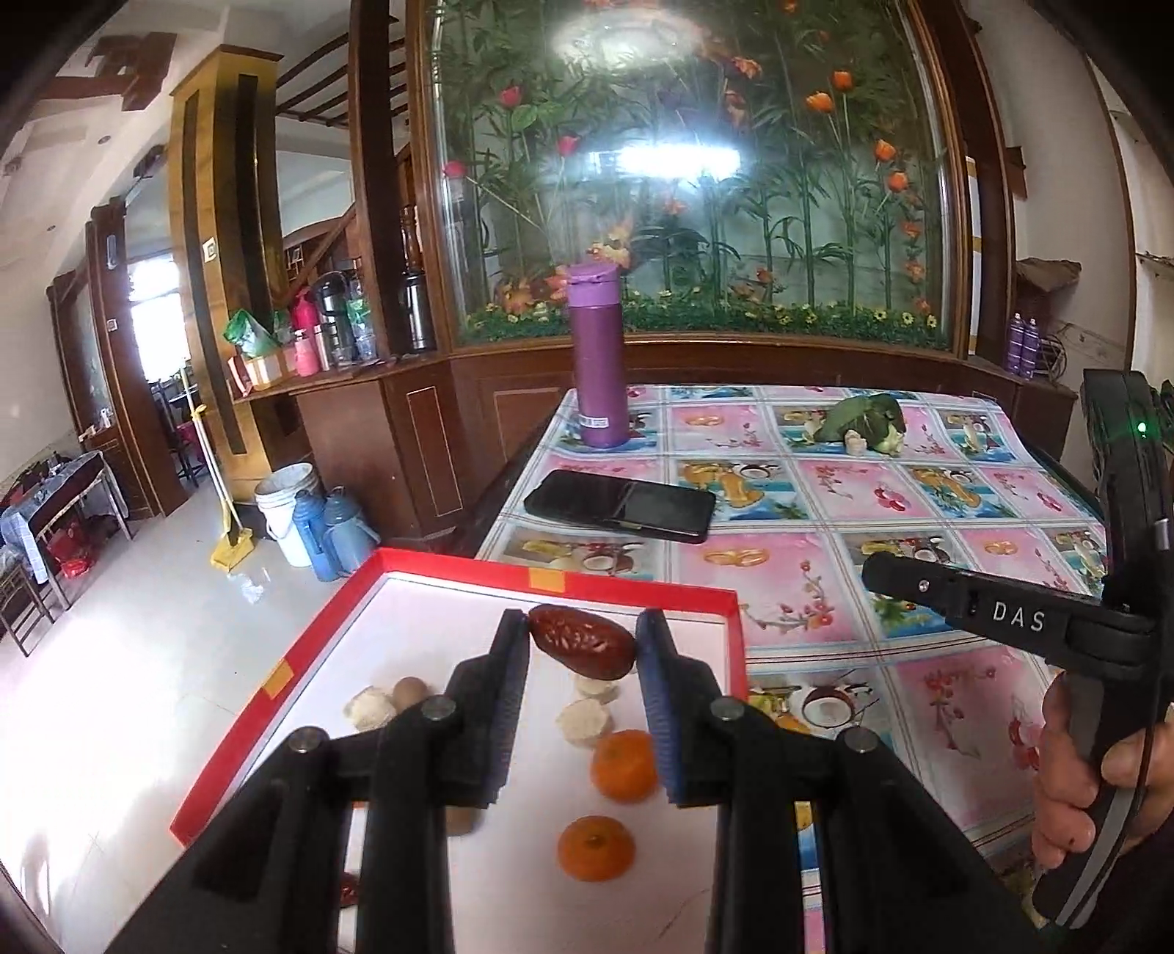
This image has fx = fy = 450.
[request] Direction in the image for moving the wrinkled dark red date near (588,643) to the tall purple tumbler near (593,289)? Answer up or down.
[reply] up
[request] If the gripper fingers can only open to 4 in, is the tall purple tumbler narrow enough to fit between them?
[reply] yes
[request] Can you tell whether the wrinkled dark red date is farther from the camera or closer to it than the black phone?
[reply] closer
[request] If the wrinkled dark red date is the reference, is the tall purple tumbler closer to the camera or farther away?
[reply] farther
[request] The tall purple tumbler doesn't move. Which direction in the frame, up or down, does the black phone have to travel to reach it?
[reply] up
